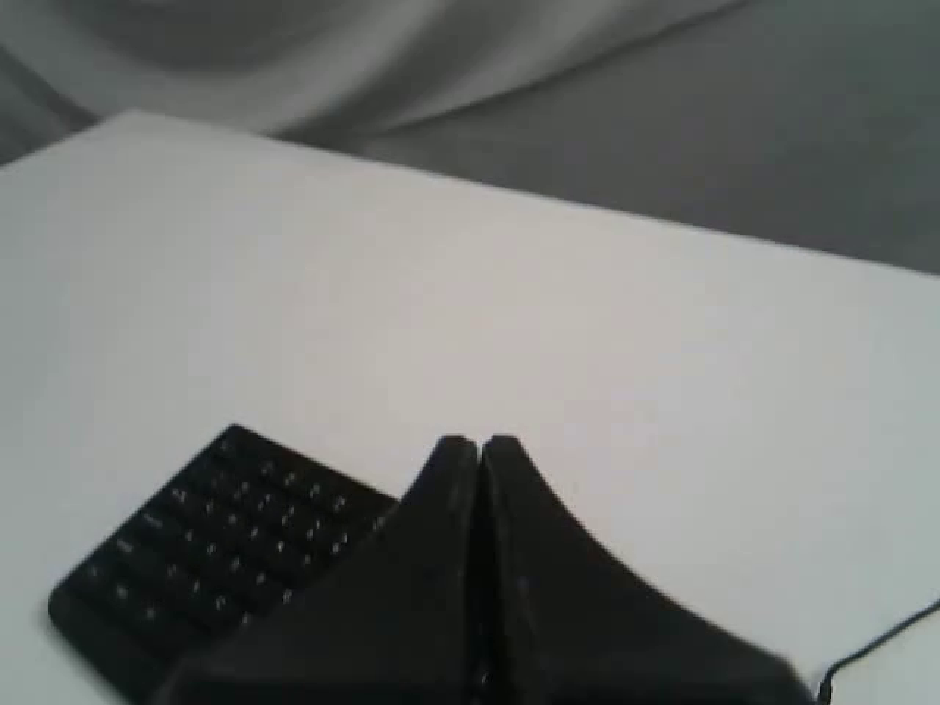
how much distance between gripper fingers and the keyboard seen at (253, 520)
The keyboard seen at (253, 520) is 12.7 in away.
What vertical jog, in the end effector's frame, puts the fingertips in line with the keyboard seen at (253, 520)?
Go 6.8 in down.
